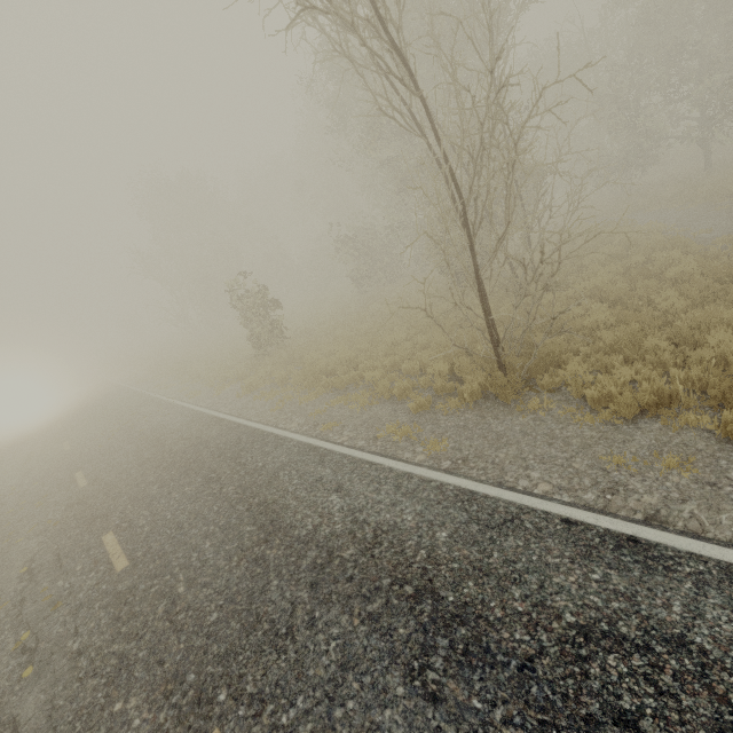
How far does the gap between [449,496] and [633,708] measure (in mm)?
2584

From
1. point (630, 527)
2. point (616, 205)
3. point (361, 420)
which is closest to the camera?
point (630, 527)

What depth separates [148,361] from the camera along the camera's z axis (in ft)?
88.4

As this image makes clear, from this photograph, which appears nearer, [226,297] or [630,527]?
[630,527]

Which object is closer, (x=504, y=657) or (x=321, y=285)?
(x=504, y=657)

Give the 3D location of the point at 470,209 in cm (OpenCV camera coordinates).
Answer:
(442, -671, 1562)

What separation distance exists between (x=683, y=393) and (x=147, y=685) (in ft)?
24.1

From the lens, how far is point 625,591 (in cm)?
314

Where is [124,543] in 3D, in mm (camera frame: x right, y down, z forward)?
(-4136, 3021, 6258)

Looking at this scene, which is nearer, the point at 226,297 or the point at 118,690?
the point at 118,690

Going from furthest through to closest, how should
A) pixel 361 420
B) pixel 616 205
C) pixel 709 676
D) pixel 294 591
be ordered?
pixel 616 205, pixel 361 420, pixel 294 591, pixel 709 676

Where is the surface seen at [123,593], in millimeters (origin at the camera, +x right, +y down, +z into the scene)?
(-3393, 3169, 5109)

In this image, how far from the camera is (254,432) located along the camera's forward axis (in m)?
9.05

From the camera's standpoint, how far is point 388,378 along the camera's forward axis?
9508mm

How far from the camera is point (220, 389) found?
47.2ft

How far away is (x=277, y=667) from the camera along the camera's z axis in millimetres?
3467

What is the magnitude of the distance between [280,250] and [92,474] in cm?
2773

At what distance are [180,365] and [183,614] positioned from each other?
1717 cm

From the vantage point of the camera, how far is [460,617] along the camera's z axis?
335 cm

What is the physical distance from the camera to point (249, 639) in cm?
383

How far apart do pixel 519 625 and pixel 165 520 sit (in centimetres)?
595

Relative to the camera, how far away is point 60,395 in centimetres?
2733
